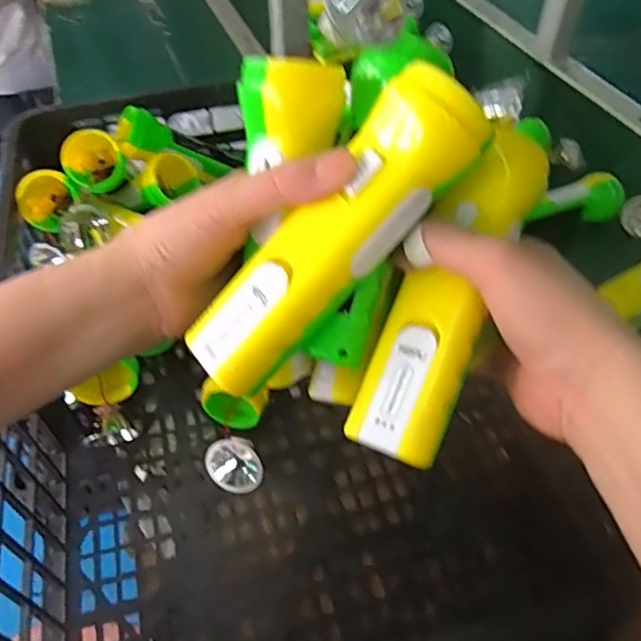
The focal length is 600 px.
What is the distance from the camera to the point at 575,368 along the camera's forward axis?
235mm

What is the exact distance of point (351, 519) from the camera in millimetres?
451

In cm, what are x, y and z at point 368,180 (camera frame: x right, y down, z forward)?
(2.0, -5.8, 24.7)

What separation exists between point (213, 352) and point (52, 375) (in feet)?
0.27

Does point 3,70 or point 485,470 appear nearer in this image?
point 485,470

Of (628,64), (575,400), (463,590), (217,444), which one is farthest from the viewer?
(628,64)

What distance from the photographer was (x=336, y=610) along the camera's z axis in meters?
0.41

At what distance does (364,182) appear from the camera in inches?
9.74

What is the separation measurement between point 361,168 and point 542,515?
31.4 cm

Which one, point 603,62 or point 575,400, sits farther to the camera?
point 603,62

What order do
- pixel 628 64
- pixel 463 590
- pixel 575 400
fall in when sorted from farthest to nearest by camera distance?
pixel 628 64, pixel 463 590, pixel 575 400

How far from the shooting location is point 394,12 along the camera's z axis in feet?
0.89

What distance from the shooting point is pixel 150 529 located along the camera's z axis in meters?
0.45

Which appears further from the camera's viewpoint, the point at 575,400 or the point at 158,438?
the point at 158,438

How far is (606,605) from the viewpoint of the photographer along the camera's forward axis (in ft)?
1.29

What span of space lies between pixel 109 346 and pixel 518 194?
20.6cm

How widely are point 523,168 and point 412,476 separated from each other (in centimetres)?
27.5

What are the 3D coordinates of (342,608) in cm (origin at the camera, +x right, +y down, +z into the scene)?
(1.5, 19.7, 40.7)

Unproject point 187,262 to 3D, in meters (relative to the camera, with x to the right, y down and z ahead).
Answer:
(-0.063, -0.027, 0.281)

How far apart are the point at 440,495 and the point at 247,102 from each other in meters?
0.32

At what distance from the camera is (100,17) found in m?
1.01

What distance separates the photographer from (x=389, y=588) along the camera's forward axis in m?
0.42

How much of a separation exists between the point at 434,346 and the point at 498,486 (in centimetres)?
23.9
